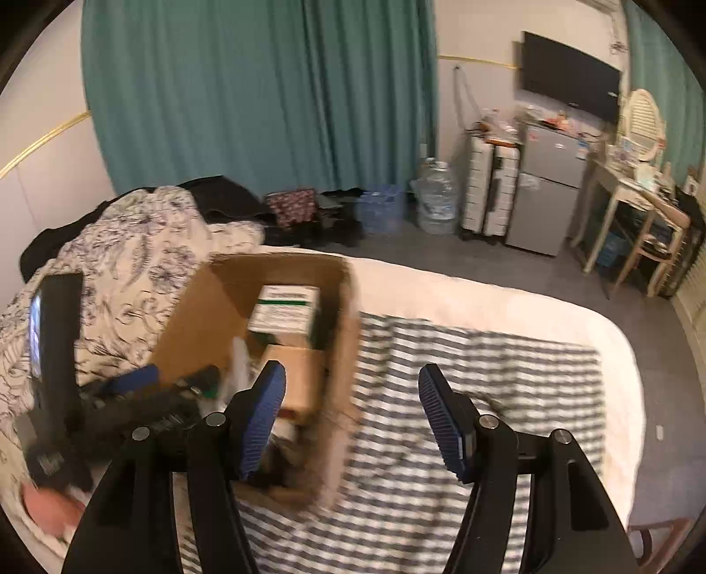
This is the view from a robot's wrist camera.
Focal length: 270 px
Seen from the camera, the surface at (483, 224) lies at a depth of 1.5 meters.
The surface at (455, 164) is at a depth of 1.6 meters.
From the look of it, the surface at (371, 67) is 1.4 meters from the camera.
The 3D distance between the surface at (432, 492) and the surface at (483, 224) comes to 1.6 meters.
How much farther the surface at (517, 264) is than the surface at (395, 271) from the camera: 0.9 meters.
Between the surface at (395, 271) and the surface at (482, 425), the distance is 0.5 meters.
The segment joining the surface at (371, 67) and the surface at (517, 264) has a length of 1.6 meters.
